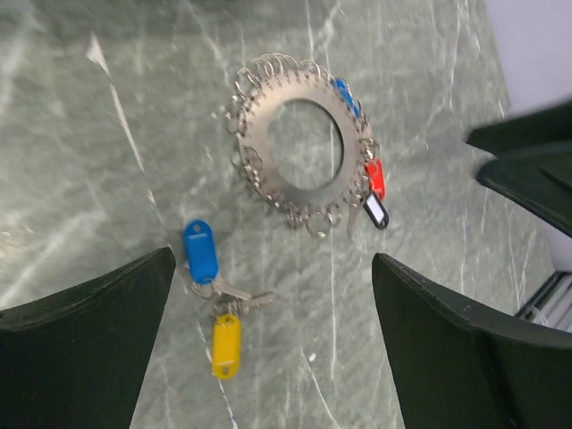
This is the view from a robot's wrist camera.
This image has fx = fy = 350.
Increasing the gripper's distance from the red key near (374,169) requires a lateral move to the left.
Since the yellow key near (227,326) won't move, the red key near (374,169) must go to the left in the image to meet it.
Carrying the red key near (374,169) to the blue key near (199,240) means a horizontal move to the left in the frame.
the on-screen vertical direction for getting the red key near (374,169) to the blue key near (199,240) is down
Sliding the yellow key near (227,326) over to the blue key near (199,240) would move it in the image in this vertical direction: up.
